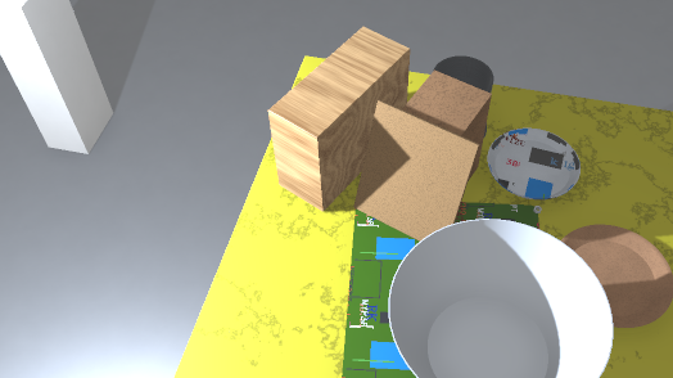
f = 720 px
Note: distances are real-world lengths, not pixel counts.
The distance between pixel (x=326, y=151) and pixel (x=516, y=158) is 30 centimetres.
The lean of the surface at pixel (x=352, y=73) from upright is 90°.
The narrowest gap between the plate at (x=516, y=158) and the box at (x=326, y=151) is 13 centimetres.
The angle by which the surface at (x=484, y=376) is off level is 0°.
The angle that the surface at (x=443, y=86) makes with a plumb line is 90°.
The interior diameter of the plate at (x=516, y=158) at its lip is 13 centimetres.
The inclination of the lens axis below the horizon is 52°.
